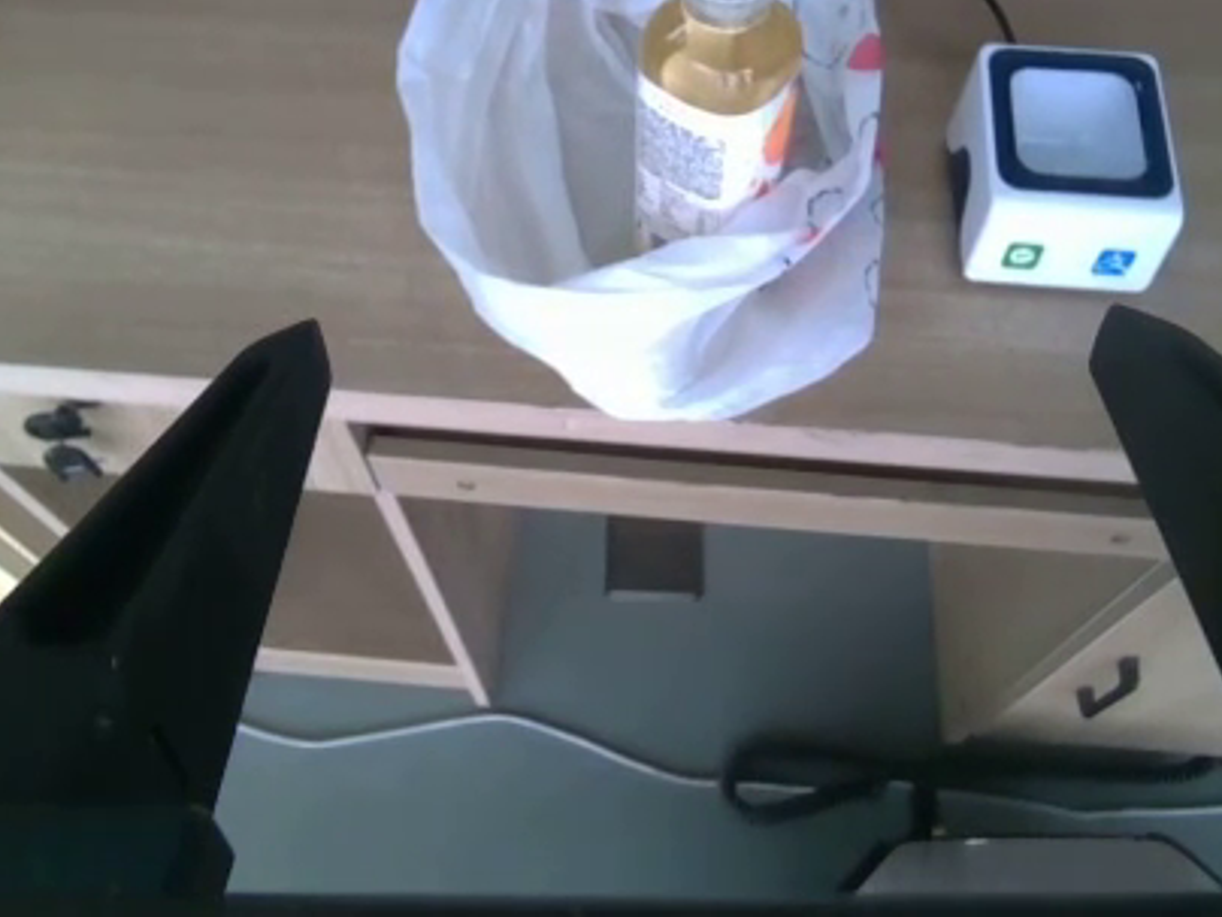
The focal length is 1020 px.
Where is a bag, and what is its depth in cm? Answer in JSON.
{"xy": [691, 328], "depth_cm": 43.3}
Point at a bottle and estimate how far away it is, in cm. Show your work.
Location: (724, 34)
Edges: (639, 81), (796, 91)
Size in the image = √((796 - 639)² + (91 - 81)²) = 157 px
Physical size ≈ 6.5 cm
Distance from the camera = focal length · physical size / size in the image = 1020 · 6.5 / 157 = 42.2 cm
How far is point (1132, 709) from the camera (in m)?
0.852
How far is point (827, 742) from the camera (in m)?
1.068
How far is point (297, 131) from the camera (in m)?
0.574
